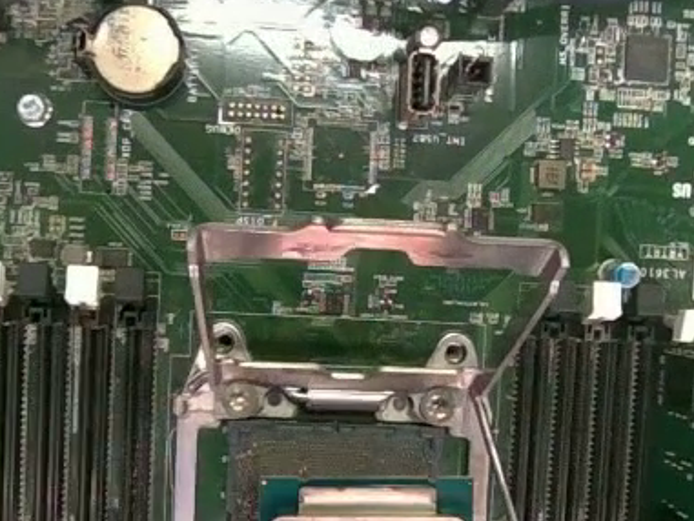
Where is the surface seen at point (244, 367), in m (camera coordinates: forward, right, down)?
(0.169, -0.024, 0.025)

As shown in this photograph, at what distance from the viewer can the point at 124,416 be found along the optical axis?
0.168 metres

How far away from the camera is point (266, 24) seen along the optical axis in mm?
175

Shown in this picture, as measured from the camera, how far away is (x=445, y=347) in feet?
0.578

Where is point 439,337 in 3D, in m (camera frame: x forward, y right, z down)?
(0.177, 0.023, 0.019)

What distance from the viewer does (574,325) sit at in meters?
0.174

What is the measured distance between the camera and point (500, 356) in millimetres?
178

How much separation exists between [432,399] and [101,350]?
0.079 metres

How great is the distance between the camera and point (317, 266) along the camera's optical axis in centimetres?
17.4

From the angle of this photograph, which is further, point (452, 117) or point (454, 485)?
point (452, 117)

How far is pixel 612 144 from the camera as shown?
18.2 centimetres

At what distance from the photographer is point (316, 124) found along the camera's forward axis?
0.577 feet

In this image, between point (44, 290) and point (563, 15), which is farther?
point (563, 15)

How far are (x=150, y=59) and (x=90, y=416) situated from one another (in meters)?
0.085

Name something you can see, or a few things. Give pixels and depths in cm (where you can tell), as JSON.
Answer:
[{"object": "load plate", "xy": [372, 245]}, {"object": "open socket", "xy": [330, 456], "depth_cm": 16.6}, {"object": "motherboard", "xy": [292, 115], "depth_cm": 17.5}]

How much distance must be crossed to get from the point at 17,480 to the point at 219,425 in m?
0.050

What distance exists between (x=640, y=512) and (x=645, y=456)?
14 mm
